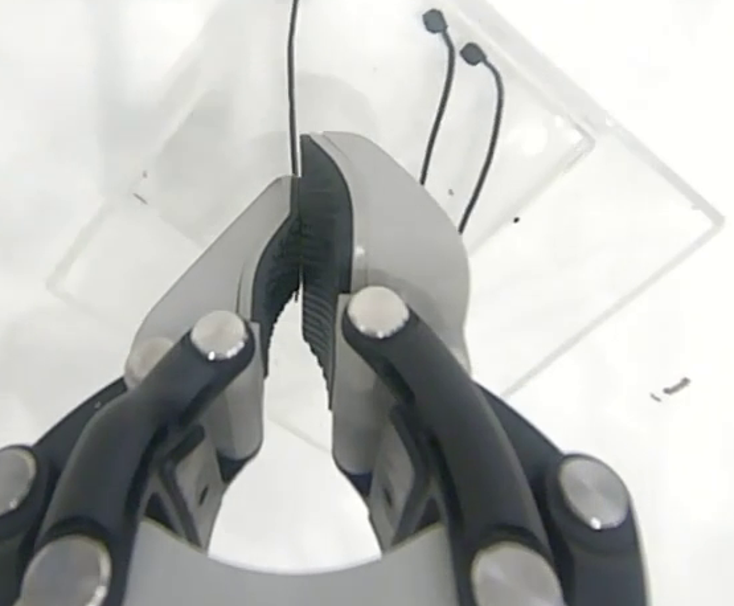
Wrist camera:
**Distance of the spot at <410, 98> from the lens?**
The camera is 14 cm from the spot at <410, 98>.

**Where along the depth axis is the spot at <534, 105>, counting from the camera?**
Looks like 14 cm.

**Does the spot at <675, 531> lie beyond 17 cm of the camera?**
Yep

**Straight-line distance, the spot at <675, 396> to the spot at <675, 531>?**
About 6 cm apart.

